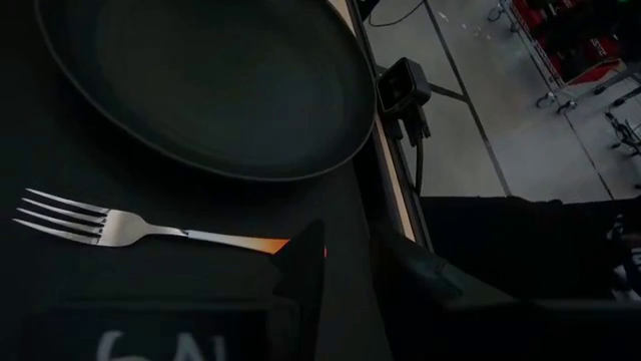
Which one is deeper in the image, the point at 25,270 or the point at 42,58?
point at 42,58
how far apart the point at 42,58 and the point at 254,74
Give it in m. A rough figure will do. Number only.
0.15
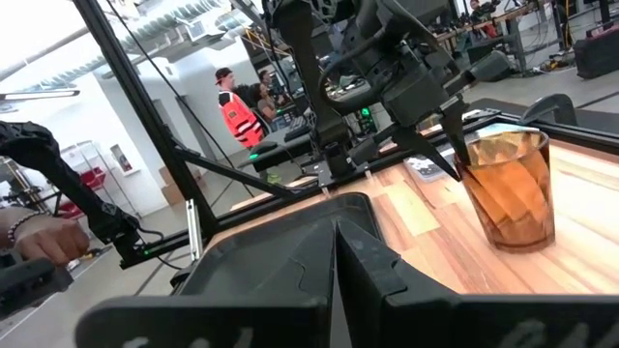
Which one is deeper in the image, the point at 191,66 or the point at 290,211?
point at 191,66
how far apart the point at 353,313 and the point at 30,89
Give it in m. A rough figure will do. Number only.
5.13
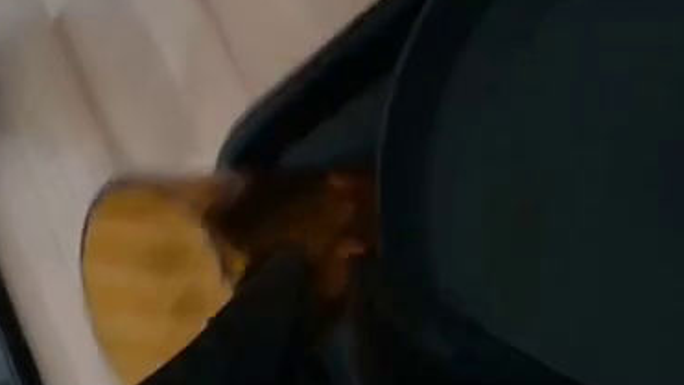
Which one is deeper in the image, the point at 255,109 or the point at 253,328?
point at 255,109
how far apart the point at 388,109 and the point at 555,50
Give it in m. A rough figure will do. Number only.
0.06
